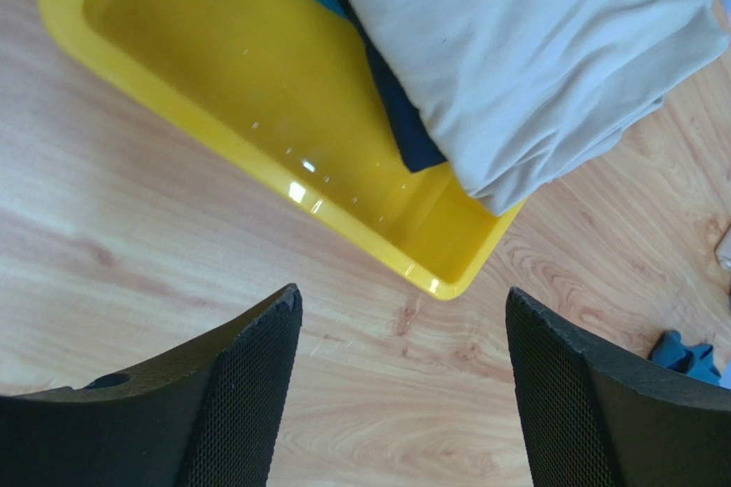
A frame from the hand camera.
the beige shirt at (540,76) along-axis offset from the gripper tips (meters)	0.13
